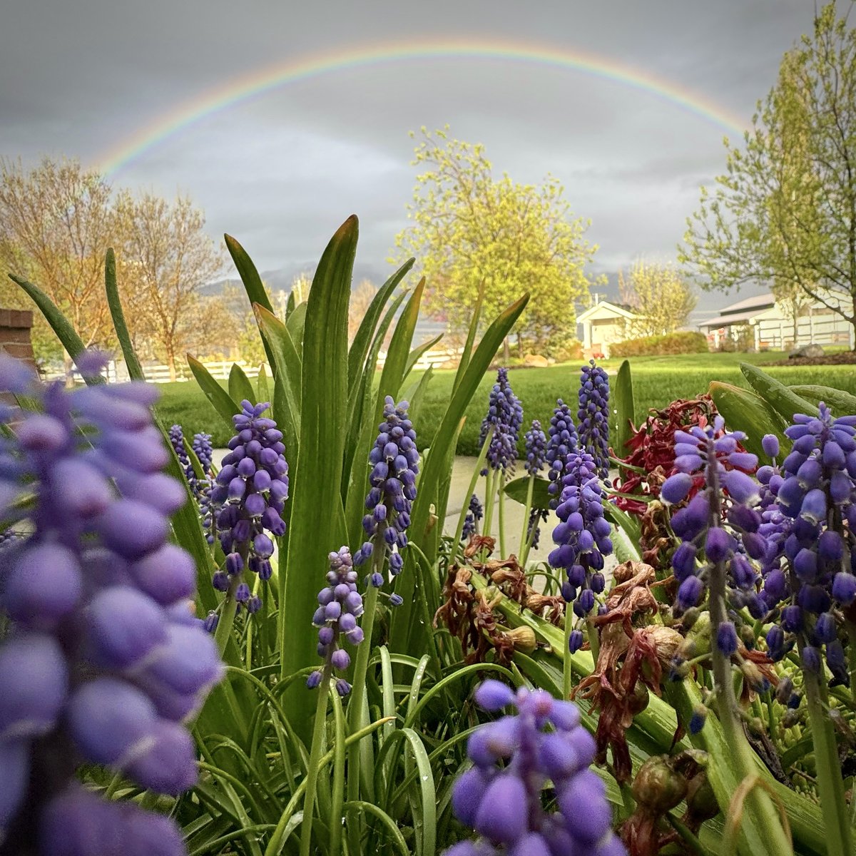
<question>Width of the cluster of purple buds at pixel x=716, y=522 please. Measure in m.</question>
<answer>0.023 metres.</answer>
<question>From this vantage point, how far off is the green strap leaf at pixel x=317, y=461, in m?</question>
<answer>0.381 metres.</answer>
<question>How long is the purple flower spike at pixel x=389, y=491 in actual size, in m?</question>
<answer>0.068 metres.</answer>
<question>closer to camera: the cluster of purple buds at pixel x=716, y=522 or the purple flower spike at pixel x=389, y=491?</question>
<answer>The cluster of purple buds.</answer>
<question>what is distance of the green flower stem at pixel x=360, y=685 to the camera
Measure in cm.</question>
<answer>34.3 centimetres.</answer>
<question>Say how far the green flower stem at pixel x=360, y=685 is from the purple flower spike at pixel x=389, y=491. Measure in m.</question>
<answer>0.069 metres.</answer>
